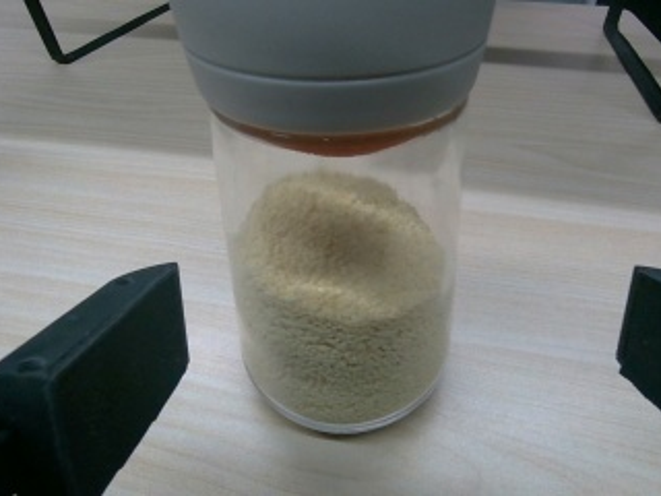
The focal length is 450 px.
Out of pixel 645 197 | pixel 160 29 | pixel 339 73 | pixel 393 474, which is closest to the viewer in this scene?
pixel 339 73

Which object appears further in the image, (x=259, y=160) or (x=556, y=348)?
(x=556, y=348)

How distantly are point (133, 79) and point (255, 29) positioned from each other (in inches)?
10.98

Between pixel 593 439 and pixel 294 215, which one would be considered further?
pixel 593 439

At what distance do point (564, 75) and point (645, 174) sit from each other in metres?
0.120

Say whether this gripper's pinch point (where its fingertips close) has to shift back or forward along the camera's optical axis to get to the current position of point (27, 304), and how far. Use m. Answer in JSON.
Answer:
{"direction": "forward", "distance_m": 0.036}

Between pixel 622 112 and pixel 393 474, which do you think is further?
pixel 622 112

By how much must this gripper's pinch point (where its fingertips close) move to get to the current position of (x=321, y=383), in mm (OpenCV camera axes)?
(-18, 22, -16)

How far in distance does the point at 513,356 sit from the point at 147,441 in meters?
0.098

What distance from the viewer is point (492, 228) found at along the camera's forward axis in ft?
0.548

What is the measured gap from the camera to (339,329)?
0.085m

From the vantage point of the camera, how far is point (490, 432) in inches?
4.26

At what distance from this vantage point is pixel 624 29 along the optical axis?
0.338 metres

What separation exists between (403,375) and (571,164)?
0.155 m

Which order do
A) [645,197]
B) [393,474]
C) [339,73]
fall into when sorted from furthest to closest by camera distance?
[645,197] > [393,474] > [339,73]

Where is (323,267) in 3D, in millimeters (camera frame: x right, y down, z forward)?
(-1, 3, 80)

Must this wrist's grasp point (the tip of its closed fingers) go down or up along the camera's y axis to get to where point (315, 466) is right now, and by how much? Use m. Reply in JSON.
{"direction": "down", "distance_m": 0.044}

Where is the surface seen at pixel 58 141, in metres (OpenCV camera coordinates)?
(-0.135, -0.053, 0.231)

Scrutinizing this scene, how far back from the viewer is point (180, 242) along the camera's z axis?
0.553 ft

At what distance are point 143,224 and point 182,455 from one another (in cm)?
9.8

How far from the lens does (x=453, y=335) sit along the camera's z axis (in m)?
0.131

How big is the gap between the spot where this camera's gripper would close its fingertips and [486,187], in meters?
0.097

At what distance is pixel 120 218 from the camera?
0.181m

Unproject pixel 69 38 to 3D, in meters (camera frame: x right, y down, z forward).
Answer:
(-0.201, -0.162, 0.357)

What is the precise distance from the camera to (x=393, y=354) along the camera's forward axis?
0.091 metres

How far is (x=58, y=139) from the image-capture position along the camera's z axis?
0.232 m

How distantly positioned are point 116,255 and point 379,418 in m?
0.113
